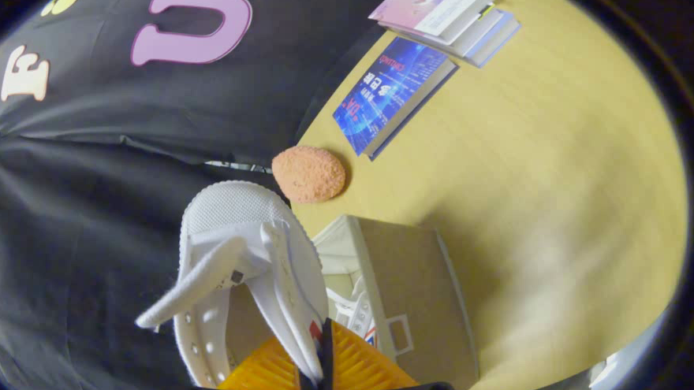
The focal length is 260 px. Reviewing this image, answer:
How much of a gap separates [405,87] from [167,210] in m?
0.694

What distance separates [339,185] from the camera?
0.520 meters

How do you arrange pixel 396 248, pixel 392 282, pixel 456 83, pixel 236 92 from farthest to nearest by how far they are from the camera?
pixel 236 92, pixel 456 83, pixel 396 248, pixel 392 282

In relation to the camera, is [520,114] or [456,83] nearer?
[520,114]

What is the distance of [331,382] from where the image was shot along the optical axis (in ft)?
0.249

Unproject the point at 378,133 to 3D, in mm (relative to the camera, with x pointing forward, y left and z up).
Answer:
(450, -57, 126)

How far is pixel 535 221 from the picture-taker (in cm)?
25.2

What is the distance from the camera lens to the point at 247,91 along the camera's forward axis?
0.676 metres

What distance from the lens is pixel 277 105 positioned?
753 millimetres

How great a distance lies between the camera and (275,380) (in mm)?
74

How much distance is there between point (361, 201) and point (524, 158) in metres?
0.309

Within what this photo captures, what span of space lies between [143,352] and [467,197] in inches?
30.46

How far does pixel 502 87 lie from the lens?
0.310m

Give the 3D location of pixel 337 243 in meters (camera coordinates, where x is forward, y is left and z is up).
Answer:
(0.307, 0.010, -0.066)

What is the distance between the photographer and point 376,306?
0.636 ft

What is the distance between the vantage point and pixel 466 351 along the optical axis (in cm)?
23.6

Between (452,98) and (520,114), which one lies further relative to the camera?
(452,98)

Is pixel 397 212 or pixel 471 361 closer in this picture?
pixel 471 361

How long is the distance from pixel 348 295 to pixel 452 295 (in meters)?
0.184

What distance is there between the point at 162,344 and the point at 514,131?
848mm

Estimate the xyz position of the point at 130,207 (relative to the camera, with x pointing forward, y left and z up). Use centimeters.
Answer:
(53.4, 59.5, -1.8)

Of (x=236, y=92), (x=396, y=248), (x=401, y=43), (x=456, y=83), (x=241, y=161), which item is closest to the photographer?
(x=396, y=248)

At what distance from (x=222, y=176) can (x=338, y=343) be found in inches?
32.41
